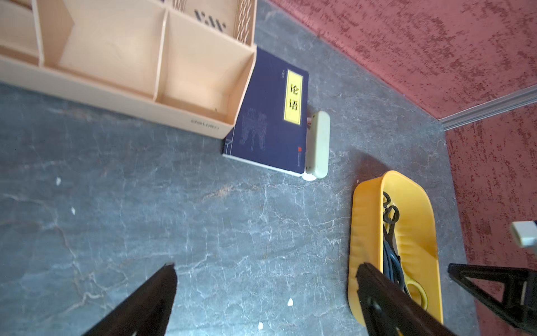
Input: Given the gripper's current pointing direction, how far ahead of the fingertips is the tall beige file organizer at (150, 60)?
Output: Looks like 16.8 cm.
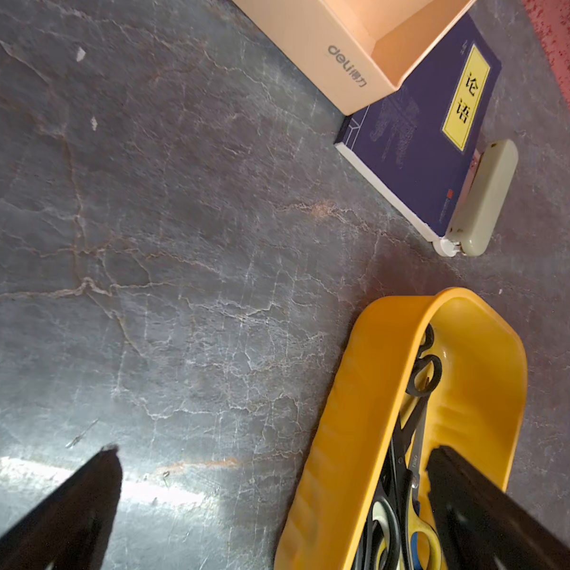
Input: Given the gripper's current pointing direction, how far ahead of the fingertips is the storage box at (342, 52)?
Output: Looks like 16.0 cm.
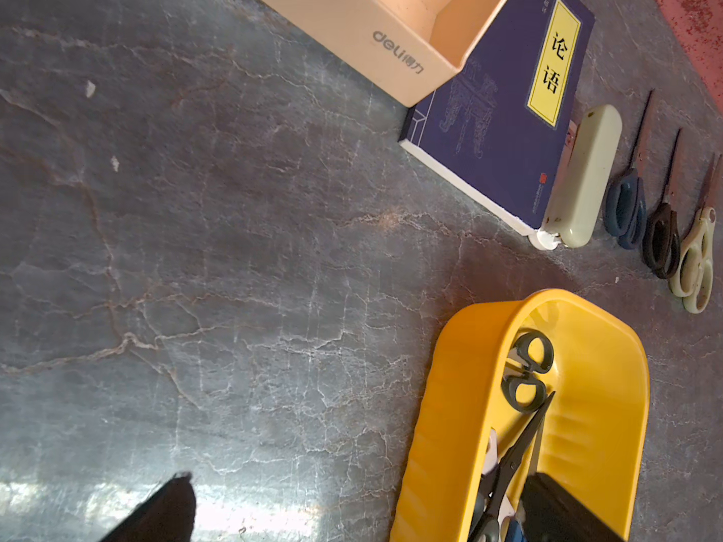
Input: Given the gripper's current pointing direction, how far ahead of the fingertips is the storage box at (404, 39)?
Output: Looks like 14.3 cm.
